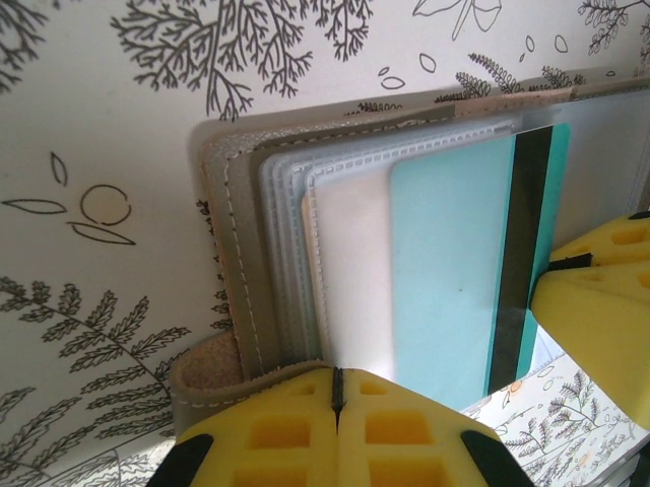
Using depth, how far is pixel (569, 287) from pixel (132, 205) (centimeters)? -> They're about 10.6 cm apart.
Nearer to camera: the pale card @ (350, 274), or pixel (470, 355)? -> The pale card @ (350, 274) is closer to the camera.
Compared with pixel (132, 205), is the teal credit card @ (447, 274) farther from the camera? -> yes
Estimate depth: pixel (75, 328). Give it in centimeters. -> It's about 7.1 cm away.
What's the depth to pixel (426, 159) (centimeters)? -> Looks like 8.3 cm.
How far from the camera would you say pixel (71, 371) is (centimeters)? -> Roughly 7.3 cm.
